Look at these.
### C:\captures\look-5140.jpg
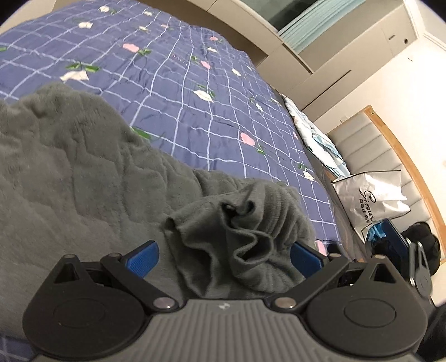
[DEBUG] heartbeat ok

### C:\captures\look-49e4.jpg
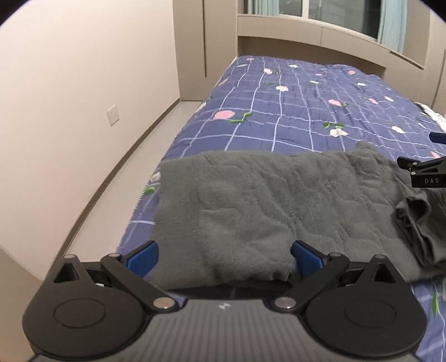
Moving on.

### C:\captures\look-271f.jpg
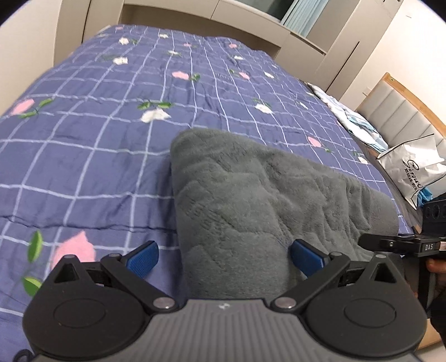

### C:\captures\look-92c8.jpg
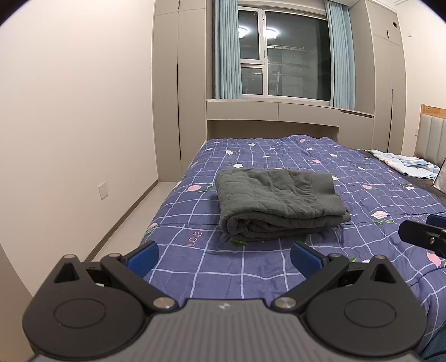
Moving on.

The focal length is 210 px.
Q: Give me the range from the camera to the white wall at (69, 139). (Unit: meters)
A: 0.847 m.
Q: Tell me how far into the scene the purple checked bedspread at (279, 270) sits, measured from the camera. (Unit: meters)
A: 0.301 m.
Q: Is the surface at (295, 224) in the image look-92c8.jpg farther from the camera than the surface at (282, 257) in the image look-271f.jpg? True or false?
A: True.
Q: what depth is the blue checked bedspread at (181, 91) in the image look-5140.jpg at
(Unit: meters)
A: 0.385 m.
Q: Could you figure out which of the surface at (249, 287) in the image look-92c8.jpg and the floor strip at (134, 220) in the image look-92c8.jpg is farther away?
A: The floor strip at (134, 220) in the image look-92c8.jpg.
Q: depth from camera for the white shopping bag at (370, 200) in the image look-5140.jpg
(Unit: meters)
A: 0.727 m.
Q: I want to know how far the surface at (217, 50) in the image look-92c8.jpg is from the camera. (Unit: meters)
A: 2.006 m.
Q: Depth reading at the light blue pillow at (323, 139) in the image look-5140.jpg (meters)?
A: 1.178 m.
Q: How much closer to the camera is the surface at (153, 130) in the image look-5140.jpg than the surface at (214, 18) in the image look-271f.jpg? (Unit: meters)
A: 0.911 m.
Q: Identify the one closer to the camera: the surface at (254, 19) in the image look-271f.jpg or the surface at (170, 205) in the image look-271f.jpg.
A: The surface at (170, 205) in the image look-271f.jpg.
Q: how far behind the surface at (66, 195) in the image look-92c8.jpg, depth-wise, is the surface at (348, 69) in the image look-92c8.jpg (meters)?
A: 1.092 m.
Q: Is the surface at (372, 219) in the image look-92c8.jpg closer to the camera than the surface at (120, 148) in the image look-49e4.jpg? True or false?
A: True.
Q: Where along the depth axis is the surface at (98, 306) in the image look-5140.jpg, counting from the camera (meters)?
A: 0.049 m.
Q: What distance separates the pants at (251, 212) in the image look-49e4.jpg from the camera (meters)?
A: 0.192 m.
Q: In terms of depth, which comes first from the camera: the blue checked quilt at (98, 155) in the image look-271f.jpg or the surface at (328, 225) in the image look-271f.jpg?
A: The surface at (328, 225) in the image look-271f.jpg.
